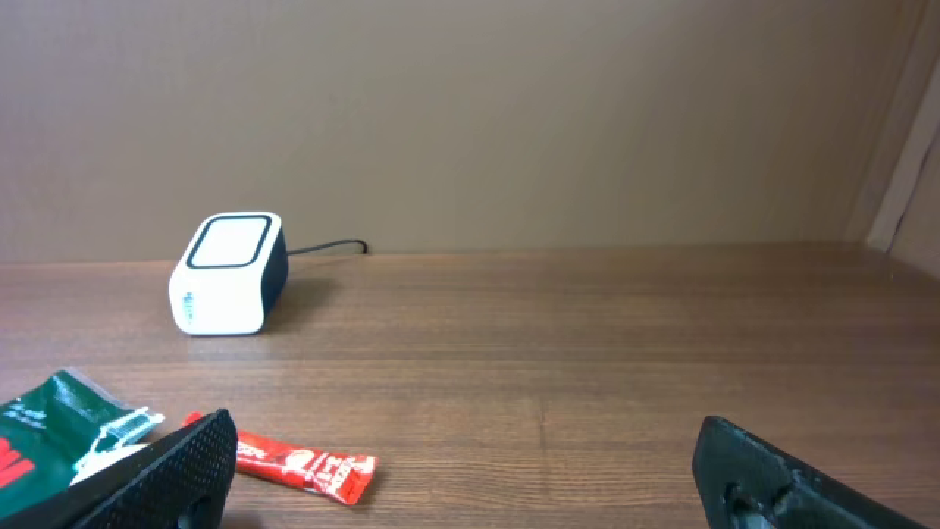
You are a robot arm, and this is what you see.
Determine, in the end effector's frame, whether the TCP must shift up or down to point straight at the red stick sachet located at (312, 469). down
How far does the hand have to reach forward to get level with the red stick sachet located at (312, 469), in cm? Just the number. 14.6
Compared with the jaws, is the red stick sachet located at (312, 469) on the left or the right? left
